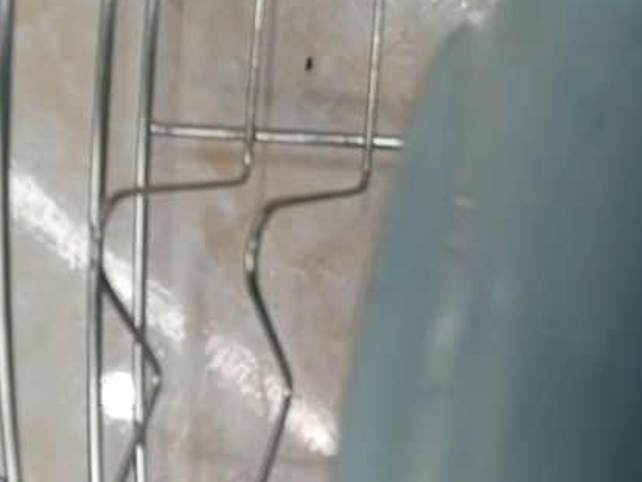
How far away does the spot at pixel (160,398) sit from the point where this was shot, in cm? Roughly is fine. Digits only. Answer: 24
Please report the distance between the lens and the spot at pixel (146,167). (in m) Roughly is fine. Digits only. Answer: 0.23
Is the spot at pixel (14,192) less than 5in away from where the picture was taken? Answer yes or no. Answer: no
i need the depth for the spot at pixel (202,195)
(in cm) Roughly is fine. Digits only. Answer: 23
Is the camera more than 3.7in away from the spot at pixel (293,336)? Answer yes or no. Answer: yes
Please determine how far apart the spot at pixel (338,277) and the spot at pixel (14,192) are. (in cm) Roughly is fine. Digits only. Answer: 10
